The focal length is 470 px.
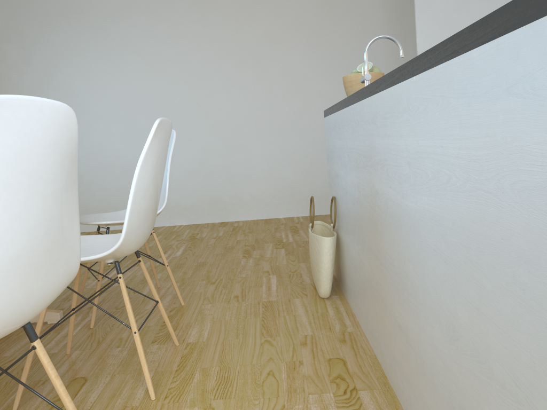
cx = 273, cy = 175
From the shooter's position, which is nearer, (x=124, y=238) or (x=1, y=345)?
(x=124, y=238)

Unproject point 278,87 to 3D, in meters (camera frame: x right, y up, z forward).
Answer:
(0.05, 0.90, 4.89)

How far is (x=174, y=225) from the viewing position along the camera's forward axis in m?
4.97

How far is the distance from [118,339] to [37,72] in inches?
148

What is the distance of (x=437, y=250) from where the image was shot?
3.21 ft

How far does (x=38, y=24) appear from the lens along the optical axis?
15.8ft

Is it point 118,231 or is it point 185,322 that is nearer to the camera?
point 185,322

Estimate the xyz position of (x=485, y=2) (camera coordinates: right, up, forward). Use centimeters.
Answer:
(158, 128, 352)

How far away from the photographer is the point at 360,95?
1636 mm

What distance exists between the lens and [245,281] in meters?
2.75

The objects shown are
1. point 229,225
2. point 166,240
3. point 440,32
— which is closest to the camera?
point 440,32

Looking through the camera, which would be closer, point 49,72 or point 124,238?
point 124,238

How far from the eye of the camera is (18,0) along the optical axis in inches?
189

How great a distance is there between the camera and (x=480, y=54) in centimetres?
72

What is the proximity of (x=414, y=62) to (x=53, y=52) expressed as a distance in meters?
4.69

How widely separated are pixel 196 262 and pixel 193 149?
6.21ft

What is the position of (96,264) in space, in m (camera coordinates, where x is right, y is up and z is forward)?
(-1.29, -0.65, 3.44)

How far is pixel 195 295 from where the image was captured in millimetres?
2544

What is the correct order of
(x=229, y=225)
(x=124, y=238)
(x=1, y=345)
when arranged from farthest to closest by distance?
(x=229, y=225) > (x=1, y=345) > (x=124, y=238)

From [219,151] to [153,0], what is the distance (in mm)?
1678

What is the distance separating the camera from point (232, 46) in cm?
485

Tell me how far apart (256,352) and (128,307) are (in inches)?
21.2

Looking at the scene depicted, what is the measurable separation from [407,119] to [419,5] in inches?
109
